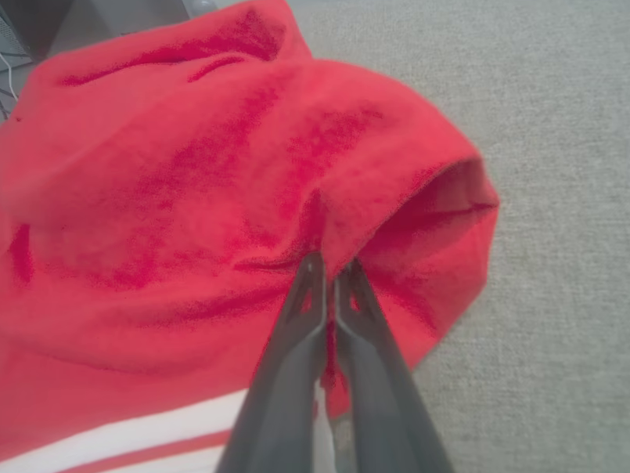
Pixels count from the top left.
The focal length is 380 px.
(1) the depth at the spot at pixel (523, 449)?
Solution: 0.095 m
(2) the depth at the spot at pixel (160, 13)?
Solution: 1.114 m
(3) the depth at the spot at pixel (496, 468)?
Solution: 0.094 m
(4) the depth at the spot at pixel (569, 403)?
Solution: 0.097 m
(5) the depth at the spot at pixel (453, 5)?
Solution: 0.200 m
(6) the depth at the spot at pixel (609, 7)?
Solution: 0.176 m
